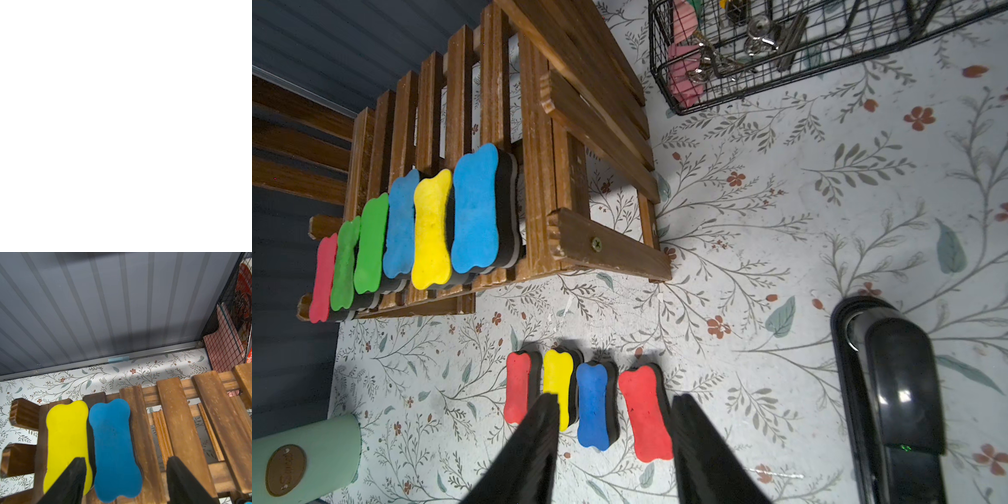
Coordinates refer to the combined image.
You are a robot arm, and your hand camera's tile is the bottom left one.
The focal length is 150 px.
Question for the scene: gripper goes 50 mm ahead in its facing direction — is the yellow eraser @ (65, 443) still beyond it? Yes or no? no
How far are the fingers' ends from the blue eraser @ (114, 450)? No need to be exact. 23 mm.
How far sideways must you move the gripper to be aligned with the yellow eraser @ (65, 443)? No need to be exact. It's 49 mm to the left.
